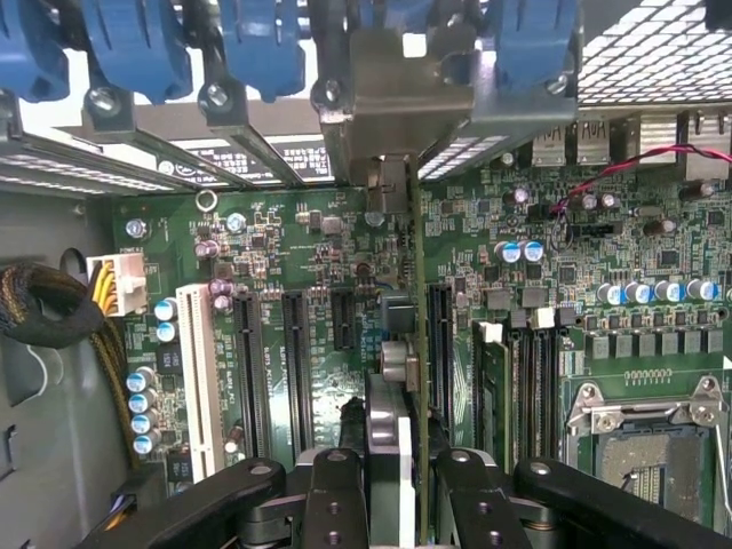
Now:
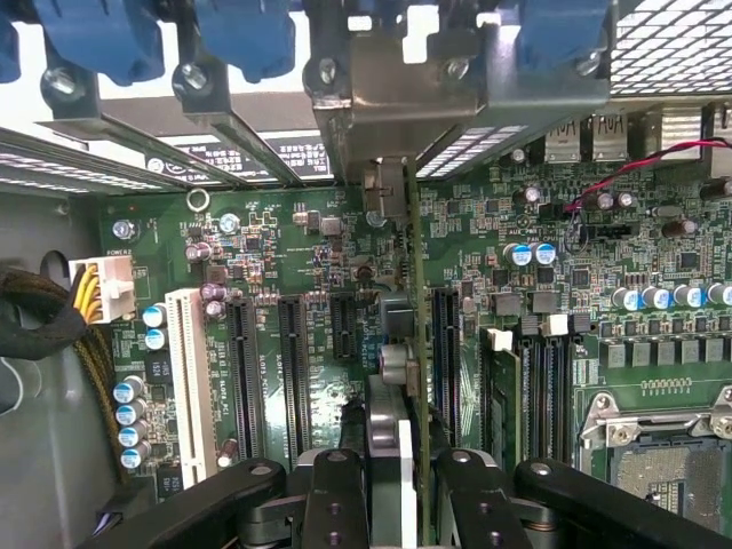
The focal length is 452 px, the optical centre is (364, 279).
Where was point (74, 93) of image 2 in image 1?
[113, 109]
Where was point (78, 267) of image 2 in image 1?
[95, 263]
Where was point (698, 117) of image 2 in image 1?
[673, 124]
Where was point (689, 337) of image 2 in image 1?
[669, 330]
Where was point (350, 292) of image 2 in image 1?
[350, 287]
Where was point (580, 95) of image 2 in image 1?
[552, 111]
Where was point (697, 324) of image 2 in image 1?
[676, 317]
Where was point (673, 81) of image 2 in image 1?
[647, 92]
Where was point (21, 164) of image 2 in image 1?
[52, 168]
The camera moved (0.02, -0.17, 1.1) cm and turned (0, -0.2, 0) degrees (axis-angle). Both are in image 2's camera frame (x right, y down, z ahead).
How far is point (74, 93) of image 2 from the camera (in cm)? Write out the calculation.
In image 1: (113, 109)
Lens distortion: small
With the camera's turn undone = (113, 109) rotated by (0, 0.2, 0) degrees = (115, 109)
Parallax in x = 115 - 74 = 41 px
Pixels from centre = 115 - 364 = -249 px
Depth = (focal length × move right - pixels from centre × move ahead) / parallax = (452 × 0.02 - (-249) × 1.1) / 41 = (9.04 - (-273.9)) / 41 = 282.94 / 41 = 6.9 cm
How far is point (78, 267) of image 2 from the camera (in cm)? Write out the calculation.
In image 1: (95, 263)
Lens distortion: small
With the camera's turn undone = (95, 263) rotated by (0, 0.2, 0) degrees = (97, 263)
Parallax in x = 97 - 78 = 19 px
Pixels from centre = 97 - 364 = -267 px
Depth = (focal length × move right - pixels from centre × move ahead) / parallax = (452 × 0.02 - (-267) × 1.1) / 19 = (9.04 - (-293.7)) / 19 = 302.74 / 19 = 15.9 cm
